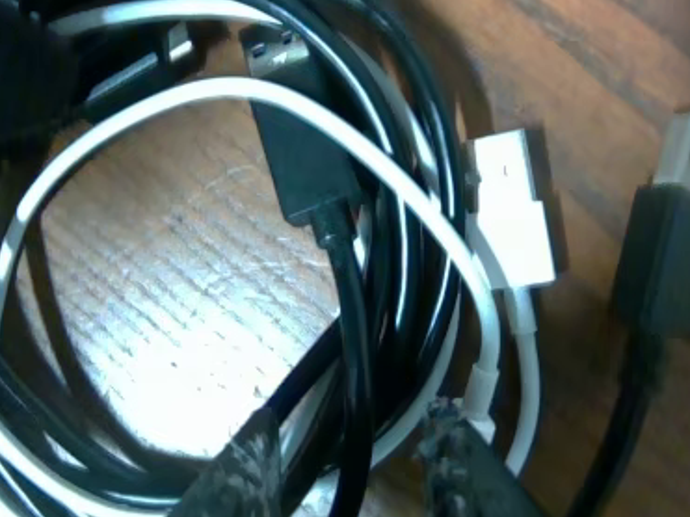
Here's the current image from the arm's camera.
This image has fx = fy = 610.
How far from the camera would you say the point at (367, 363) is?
99 mm
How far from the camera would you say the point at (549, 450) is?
105 mm
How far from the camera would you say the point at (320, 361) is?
105 mm
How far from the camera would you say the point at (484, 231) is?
103 mm
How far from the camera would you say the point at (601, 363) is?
104 mm
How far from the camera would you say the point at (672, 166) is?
97 mm
